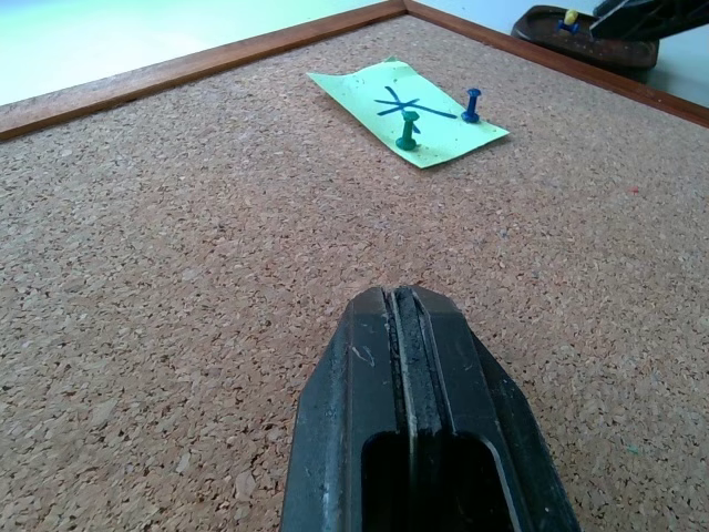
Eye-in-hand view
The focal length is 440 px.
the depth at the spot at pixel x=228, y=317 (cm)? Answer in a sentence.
The distance from the camera to the spot at pixel x=228, y=317 is 10.9 cm.
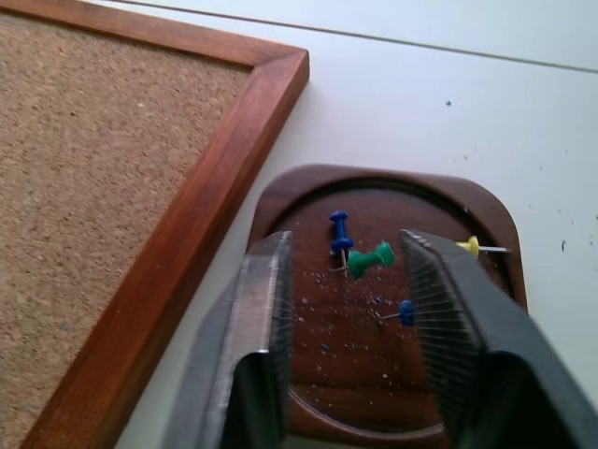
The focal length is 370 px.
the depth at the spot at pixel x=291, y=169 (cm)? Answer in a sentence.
The distance from the camera to the spot at pixel x=291, y=169 is 14.2 cm.
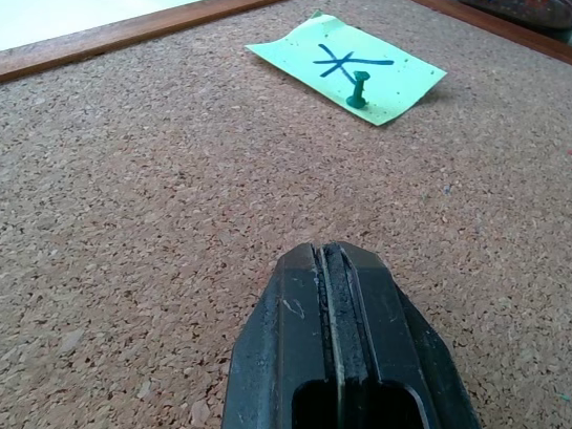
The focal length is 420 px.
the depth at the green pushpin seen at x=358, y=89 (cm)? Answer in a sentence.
The distance from the camera to the green pushpin seen at x=358, y=89 is 16.8 cm.
